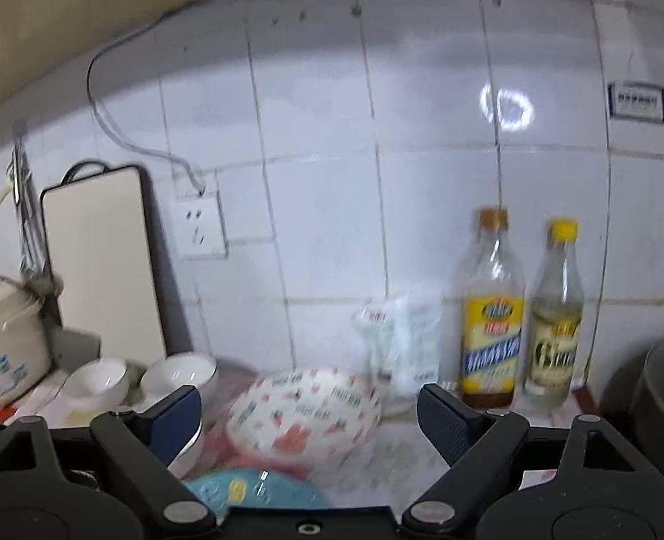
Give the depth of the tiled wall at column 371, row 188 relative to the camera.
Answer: 52.5 cm.
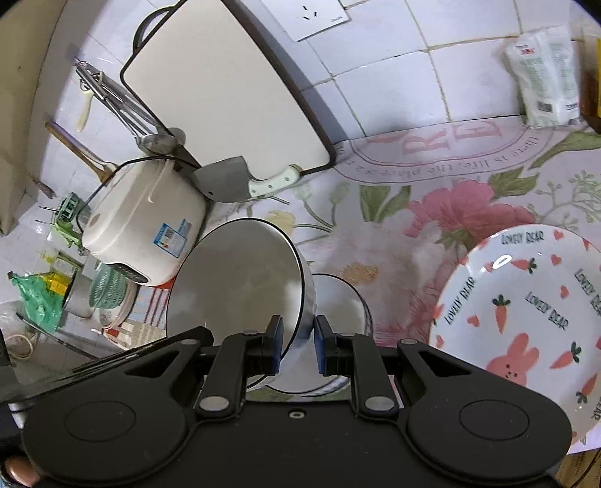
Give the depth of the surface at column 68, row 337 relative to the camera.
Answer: 130.1 cm.
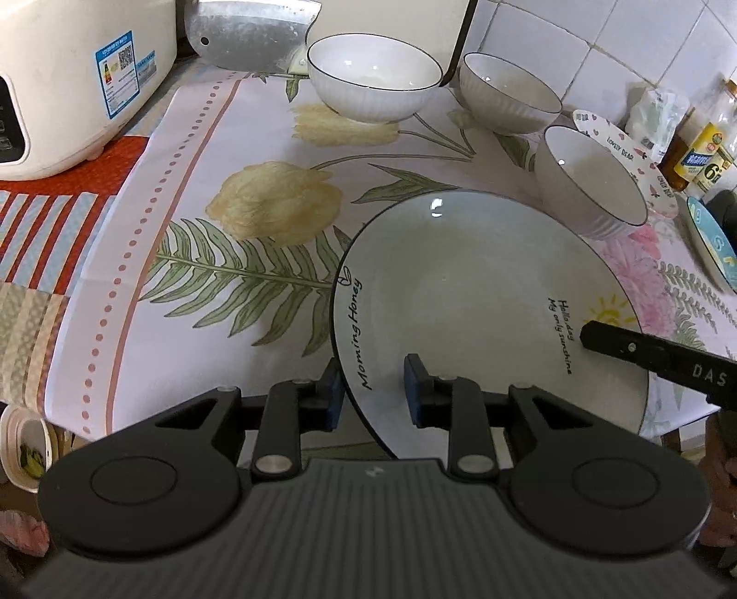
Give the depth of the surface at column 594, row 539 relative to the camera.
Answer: 3.5 cm.
